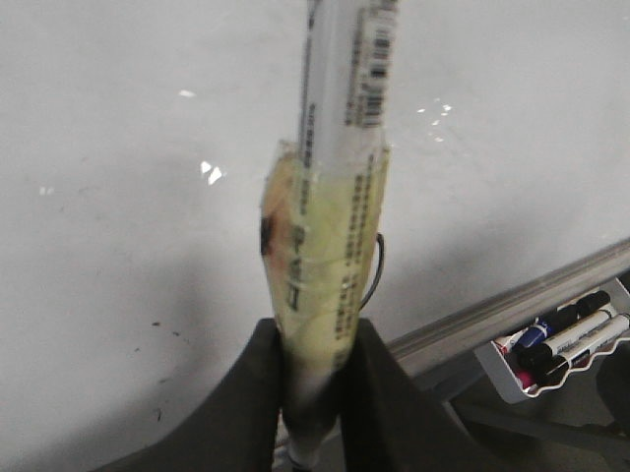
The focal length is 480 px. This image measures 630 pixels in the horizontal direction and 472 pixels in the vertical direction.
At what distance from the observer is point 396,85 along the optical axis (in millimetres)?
193

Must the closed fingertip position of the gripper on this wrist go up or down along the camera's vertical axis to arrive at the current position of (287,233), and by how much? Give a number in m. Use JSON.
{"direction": "up", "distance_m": 0.030}

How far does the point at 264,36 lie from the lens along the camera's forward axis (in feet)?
0.53

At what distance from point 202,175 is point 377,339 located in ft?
0.28

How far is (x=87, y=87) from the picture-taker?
136 mm

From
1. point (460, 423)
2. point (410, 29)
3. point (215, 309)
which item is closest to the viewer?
point (215, 309)

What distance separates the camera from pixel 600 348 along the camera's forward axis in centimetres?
44.8

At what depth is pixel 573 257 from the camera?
0.28m

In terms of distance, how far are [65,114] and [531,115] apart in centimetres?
20.4

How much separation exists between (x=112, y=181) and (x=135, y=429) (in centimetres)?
8.1

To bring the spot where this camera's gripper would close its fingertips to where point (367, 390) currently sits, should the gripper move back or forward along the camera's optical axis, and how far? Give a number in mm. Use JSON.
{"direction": "back", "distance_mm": 33}

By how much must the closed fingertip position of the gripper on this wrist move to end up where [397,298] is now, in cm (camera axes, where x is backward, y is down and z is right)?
(-9.5, 0.3, 3.6)

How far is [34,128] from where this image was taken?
0.430ft

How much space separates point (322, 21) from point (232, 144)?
90 mm

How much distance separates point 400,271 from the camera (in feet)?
0.69

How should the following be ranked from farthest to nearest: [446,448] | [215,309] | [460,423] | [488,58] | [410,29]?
[460,423], [488,58], [410,29], [215,309], [446,448]

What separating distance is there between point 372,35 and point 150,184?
0.10m

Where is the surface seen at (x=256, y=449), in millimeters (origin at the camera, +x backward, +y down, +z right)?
(-66, 31, -8)

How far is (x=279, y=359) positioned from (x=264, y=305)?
0.08 metres

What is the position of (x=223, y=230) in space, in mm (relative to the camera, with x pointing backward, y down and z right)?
(-164, 5, -31)

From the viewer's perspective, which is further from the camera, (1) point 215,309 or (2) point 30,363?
(1) point 215,309

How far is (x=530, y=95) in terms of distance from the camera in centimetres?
23.6

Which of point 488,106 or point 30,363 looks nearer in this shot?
point 30,363

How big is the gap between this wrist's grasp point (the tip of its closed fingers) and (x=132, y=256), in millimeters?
68

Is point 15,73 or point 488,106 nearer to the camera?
point 15,73

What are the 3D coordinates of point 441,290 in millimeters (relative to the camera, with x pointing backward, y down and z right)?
(-225, 34, 58)

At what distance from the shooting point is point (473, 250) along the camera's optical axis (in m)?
0.23
